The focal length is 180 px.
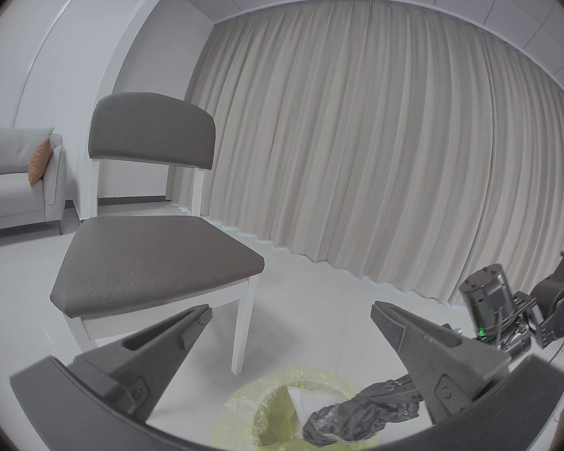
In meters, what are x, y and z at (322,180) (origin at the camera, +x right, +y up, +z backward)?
(0.340, 0.378, -1.422)

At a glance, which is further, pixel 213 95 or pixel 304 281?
pixel 213 95

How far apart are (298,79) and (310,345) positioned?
2017 millimetres

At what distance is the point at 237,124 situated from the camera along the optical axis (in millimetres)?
1662

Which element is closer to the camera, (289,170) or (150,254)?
(150,254)

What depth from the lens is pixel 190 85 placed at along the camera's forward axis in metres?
1.865

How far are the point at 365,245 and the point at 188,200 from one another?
2.050m

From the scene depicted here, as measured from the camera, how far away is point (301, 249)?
1.563 meters

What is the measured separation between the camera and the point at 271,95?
1462 millimetres

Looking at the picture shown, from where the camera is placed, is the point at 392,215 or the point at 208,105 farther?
the point at 208,105

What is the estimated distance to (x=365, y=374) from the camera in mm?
520

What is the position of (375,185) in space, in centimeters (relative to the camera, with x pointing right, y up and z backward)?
(73.7, 31.2, -125.4)

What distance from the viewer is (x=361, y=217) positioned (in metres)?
1.328

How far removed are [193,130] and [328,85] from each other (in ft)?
4.618

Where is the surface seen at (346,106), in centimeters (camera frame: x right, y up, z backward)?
(53.9, 99.8, -122.5)

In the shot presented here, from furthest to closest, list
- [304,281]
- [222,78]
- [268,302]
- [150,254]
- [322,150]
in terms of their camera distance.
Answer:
1. [222,78]
2. [322,150]
3. [304,281]
4. [268,302]
5. [150,254]

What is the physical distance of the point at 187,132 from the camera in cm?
45.7

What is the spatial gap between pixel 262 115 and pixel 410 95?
135.6cm

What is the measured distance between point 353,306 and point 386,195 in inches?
32.90

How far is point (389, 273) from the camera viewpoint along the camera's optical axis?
1.273 m

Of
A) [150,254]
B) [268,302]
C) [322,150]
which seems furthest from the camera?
[322,150]

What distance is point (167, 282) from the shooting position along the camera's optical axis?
226 mm

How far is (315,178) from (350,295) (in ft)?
3.103
